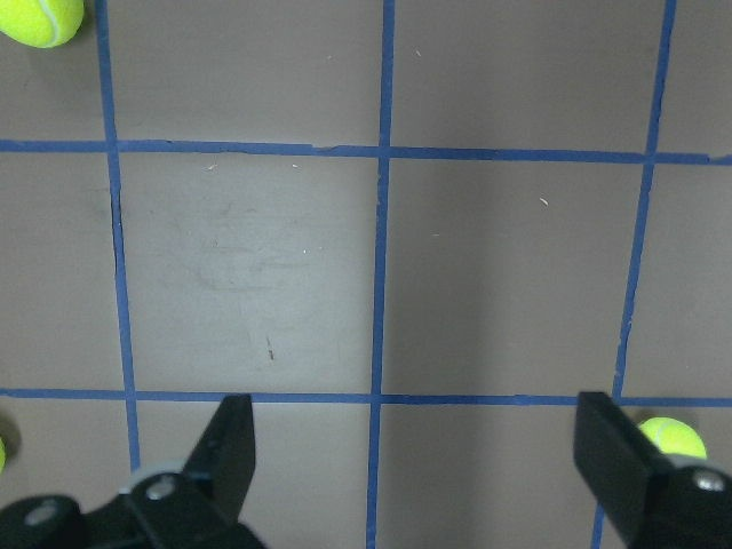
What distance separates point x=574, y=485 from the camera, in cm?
55.8
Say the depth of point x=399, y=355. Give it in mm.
521
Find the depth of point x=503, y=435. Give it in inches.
21.4
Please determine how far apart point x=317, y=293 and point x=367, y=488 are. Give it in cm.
21.5
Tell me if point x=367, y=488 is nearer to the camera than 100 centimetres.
yes
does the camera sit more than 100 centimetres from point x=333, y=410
no
